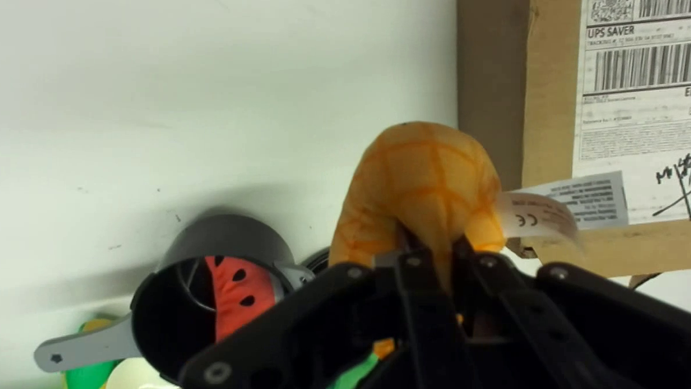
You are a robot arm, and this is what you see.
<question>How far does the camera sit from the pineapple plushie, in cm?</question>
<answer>15.5 centimetres</answer>
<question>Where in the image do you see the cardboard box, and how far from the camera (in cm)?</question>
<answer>(552, 126), 25.7 centimetres</answer>
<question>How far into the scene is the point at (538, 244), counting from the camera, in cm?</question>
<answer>27.5 centimetres</answer>
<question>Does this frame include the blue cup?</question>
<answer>no</answer>
